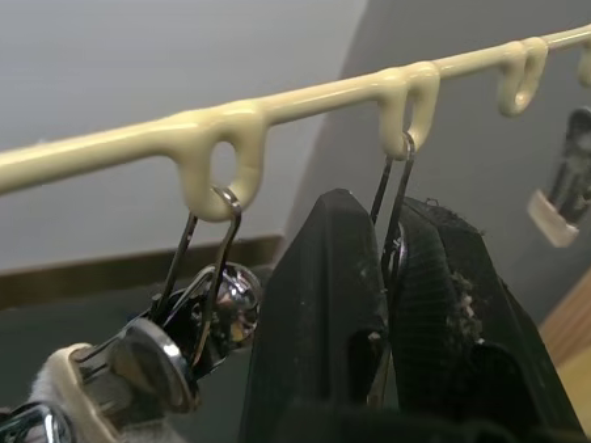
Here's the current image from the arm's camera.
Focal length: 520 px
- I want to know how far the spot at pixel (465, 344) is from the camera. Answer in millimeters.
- Around 65 mm.
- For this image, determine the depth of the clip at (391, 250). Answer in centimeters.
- I'd estimate 8.7 cm.
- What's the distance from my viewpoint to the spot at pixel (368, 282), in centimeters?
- 6.9 cm from the camera.
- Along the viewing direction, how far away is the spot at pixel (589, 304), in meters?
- I'd say 0.518 m.
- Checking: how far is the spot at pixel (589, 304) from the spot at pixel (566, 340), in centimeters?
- They're about 5.3 cm apart.
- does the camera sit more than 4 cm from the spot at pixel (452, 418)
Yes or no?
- yes
